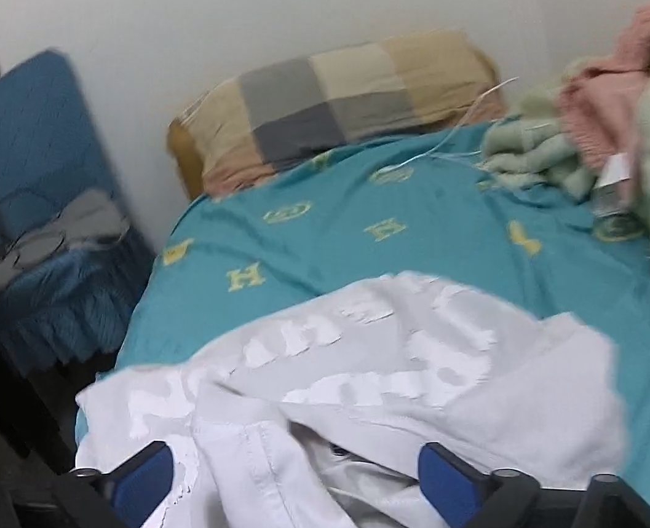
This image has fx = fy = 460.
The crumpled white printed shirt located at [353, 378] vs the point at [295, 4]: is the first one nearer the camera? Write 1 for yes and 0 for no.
1
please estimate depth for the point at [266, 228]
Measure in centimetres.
62.8
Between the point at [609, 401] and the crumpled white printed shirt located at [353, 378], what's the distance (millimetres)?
142
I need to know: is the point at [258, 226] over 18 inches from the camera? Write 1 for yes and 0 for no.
1
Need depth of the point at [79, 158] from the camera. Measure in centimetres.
108.8
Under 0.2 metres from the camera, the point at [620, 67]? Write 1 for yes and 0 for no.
0
